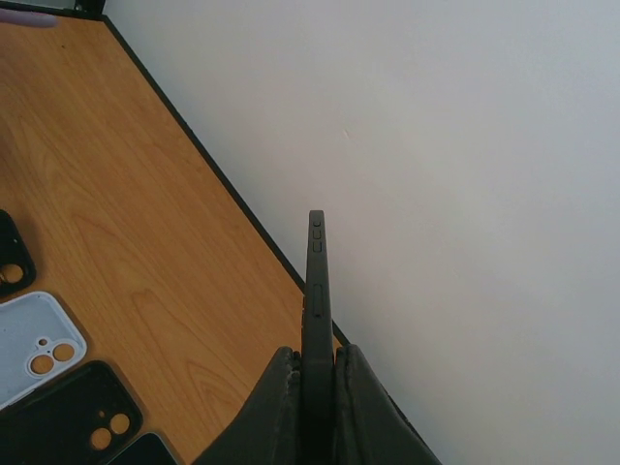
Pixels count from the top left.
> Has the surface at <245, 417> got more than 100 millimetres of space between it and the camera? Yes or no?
no
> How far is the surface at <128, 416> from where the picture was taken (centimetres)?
33.0 centimetres or so.
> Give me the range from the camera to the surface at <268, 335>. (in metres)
The surface at <268, 335> sits about 0.472 metres away.
